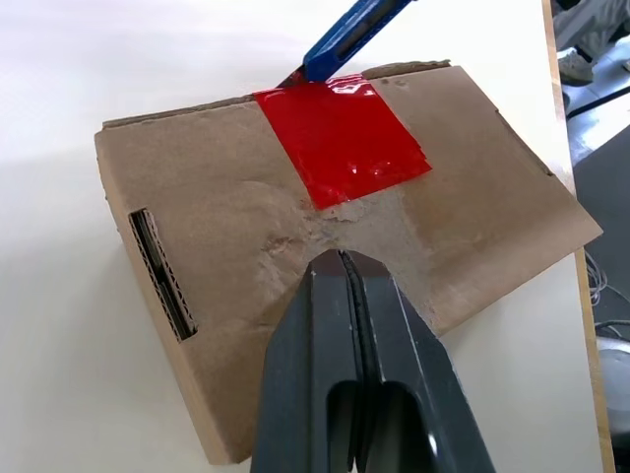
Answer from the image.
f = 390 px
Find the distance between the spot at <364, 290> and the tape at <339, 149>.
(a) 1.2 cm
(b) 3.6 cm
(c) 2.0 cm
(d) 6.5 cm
d
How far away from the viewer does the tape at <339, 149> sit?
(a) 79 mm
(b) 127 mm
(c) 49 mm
b
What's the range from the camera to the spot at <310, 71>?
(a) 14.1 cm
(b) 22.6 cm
a
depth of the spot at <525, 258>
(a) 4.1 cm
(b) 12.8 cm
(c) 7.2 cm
b
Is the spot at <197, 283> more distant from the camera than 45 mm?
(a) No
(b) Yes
b
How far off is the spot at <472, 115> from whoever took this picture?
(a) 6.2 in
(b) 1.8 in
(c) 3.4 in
a
